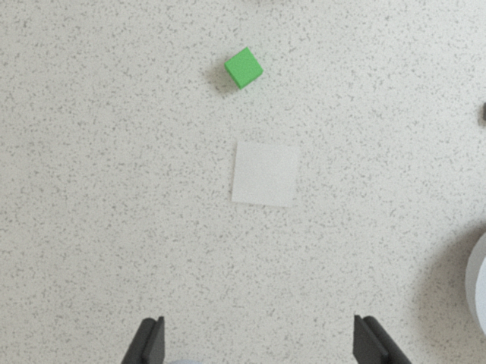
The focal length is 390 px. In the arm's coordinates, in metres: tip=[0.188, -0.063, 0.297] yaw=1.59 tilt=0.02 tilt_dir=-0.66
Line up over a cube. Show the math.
Cube: at (243, 68)
Spot straight below the gripper: (243, 198)
Offset right in the image ≈ -0.002 m
Offset up in the image ≈ 0.139 m
Image right, in the arm's axes = (cos(yaw), sin(yaw)) = (cos(1.59), sin(1.59)) = (-0.019, 1.000)
Image up, in the arm's axes = (-sin(yaw), cos(yaw)) = (-1.000, -0.019)
Move = offset right · image right + offset up · image up = -0.002 · (-0.019, 1.000) + 0.139 · (-1.000, -0.019) = (-0.139, -0.005) m
New position = tip + move = (0.188, -0.063) + (-0.139, -0.005) = (0.049, -0.068) m
Length of the move = √((-0.139)² + (-0.005)²) = 0.139 m
Lined up before the move (within 0.02 m)? 0.139 ≥ 0.02, so no
